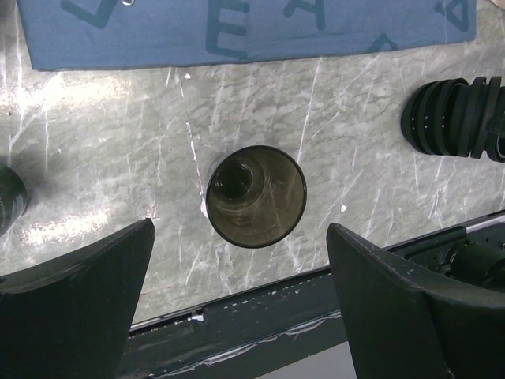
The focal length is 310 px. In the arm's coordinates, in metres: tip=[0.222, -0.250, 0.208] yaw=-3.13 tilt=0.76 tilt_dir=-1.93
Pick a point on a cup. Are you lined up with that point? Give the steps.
Cup: pixel (241, 230)
Where the gripper would land if it went straight down: (188, 176)
Offset right in the picture ≈ 0.039 m
Offset up in the picture ≈ -0.044 m
Picture right, in the arm's axes = (cos(yaw), sin(yaw)) = (cos(-3.13), sin(-3.13)) = (-1.000, -0.012)
Picture up, in the arm's axes = (-sin(yaw), cos(yaw)) = (0.012, -1.000)
Move = offset right · picture right + offset up · picture up = 0.039 · (-1.000, -0.012) + (-0.044) · (0.012, -1.000) = (-0.040, 0.044) m
Target = tip + move = (0.222, -0.250) + (-0.040, 0.044) = (0.182, -0.206) m
Distance to move = √((-0.040)² + 0.044²) = 0.059 m
Lined up (within 0.02 m)? 0.059 ≥ 0.02, so no
